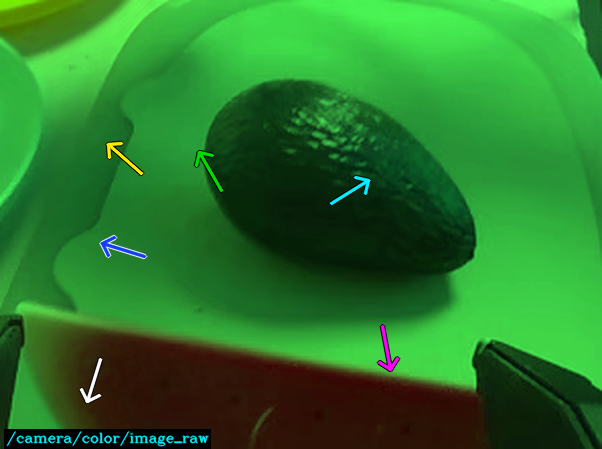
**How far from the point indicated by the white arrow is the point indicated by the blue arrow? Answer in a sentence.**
Between the point indicated by the blue arrow and the point indicated by the white arrow, the distance is 11.8 centimetres.

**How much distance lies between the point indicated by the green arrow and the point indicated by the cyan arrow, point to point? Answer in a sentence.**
The distance separating the point indicated by the green arrow and the point indicated by the cyan arrow is roughly 9.7 centimetres.

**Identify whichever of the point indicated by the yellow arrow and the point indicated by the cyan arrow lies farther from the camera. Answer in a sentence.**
Given the point indicated by the yellow arrow and the point indicated by the cyan arrow, the farther one from the lens is the point indicated by the yellow arrow.

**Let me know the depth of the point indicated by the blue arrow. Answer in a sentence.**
The point indicated by the blue arrow lies at roughly 29.0 centimetres from the camera.

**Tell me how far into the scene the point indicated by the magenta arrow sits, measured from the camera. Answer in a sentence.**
The scene depth at the point indicated by the magenta arrow is 25.7 centimetres.

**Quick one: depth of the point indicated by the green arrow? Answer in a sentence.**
The depth of the point indicated by the green arrow is 33.0 centimetres.

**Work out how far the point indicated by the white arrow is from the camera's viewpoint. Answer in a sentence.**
The scene depth at the point indicated by the white arrow is 17.9 centimetres.

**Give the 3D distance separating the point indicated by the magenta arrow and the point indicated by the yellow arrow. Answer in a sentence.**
Going straight from the point indicated by the magenta arrow to the point indicated by the yellow arrow covers 15.5 centimetres.

